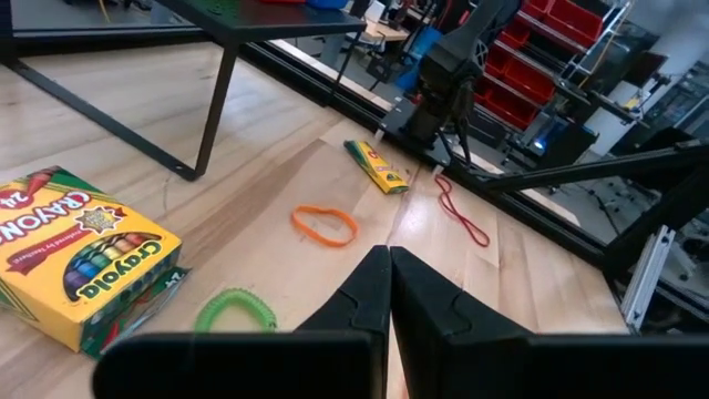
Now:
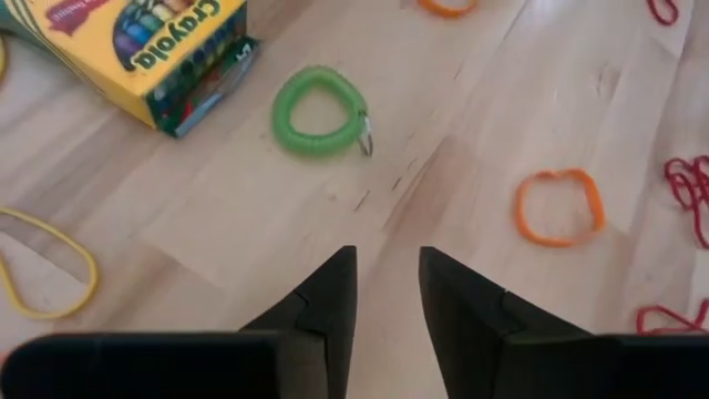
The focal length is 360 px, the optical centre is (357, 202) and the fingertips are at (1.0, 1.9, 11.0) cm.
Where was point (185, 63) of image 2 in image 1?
[124, 292]
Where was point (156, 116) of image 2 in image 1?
[83, 340]
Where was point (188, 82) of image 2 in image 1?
[122, 307]
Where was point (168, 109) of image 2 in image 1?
[96, 332]
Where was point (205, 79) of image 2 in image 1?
[135, 303]
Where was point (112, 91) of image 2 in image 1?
[47, 319]
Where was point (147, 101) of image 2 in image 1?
[84, 326]
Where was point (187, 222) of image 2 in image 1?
out of view
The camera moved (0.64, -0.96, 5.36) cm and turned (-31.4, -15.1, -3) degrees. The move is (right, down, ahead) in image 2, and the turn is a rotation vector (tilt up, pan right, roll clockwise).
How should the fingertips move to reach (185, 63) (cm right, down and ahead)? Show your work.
Same point in image 1: (124, 292)
Lens distortion: small
Without the rotation = (124, 292) rotated by (31.4, 15.1, 3) degrees = (240, 81)
Shift in x = 240 - 185 = 55 px
Pixels from centre = 240 - 357 = -117 px
Depth = (focal length * move right - pixels from centre * move ahead) / shift = (360 * 0.64 - (-117) * 5.36) / 55 = (230.4 - (-627.12)) / 55 = 857.52 / 55 = 15.6 cm
Right of the camera = (x - centre x) * depth / focal length = (185 - 357) * 15.6 / 360 = -7.5 cm
Down from the camera = (y - centre y) * depth / focal length = (63 - 202) * 15.6 / 360 = -6.0 cm
Offset = (right, down, depth) - fingertips = (-7.5, -6.0, 15.6) - (1.0, 1.9, 11.0) = (-8.5, -7.9, 4.6) cm
Between the fingers? no
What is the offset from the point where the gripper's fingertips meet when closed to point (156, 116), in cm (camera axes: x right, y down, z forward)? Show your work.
Same point in image 1: (83, 340)
Lens distortion: small
Without the rotation = (83, 340) rotated by (31.4, 15.1, 3) degrees = (217, 120)
Shift in x = 217 - 156 = 61 px
Pixels from centre = 217 - 357 = -140 px
Depth = (focal length * move right - pixels from centre * move ahead) / shift = (360 * 0.64 - (-140) * 5.36) / 61 = (230.4 - (-750.4)) / 61 = 980.8 / 61 = 16.1 cm
Right of the camera = (x - centre x) * depth / focal length = (156 - 357) * 16.1 / 360 = -9.0 cm
Down from the camera = (y - centre y) * depth / focal length = (116 - 202) * 16.1 / 360 = -3.8 cm
Offset = (right, down, depth) - fingertips = (-9.0, -3.8, 16.1) - (1.0, 1.9, 11.0) = (-10.0, -5.7, 5.1) cm
Between the fingers? no
